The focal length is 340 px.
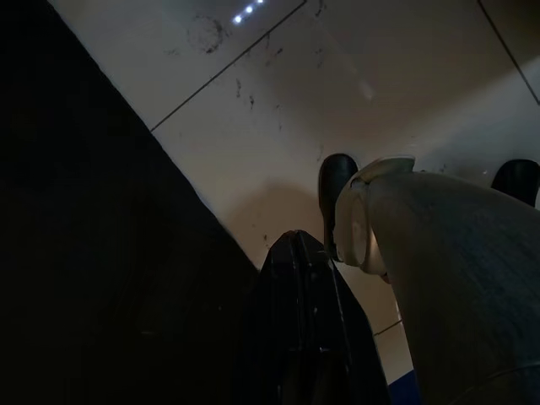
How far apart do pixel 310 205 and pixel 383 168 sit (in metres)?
0.335

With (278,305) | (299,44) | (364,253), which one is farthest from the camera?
(299,44)

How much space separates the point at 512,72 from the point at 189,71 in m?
0.531

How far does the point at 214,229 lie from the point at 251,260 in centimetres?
8.6

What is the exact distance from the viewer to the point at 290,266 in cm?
8.5

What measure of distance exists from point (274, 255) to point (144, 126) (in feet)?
1.821

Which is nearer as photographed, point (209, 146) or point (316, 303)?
point (316, 303)

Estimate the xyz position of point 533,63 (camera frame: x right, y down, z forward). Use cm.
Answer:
(42.6, -22.6, 53.5)

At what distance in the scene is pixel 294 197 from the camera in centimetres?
60.0

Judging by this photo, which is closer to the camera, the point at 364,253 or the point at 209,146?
the point at 364,253

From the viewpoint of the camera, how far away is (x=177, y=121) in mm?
583

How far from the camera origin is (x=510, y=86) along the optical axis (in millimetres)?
539

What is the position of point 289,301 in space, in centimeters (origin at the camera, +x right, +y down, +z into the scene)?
(0.4, 2.2, 7.5)

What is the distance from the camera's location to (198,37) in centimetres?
55.6

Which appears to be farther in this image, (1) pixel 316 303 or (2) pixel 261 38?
(2) pixel 261 38

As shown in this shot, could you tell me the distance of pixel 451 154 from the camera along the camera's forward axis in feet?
1.842

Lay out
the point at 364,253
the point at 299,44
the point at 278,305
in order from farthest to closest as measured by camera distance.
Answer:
the point at 299,44
the point at 364,253
the point at 278,305

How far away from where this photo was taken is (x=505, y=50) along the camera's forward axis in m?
0.532

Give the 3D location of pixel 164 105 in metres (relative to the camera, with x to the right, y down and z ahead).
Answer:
(-0.182, -0.170, 0.577)

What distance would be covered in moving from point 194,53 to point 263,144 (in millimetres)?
191

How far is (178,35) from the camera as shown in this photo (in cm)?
55.5

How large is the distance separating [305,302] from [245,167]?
0.528 meters

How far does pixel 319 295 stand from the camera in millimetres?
76
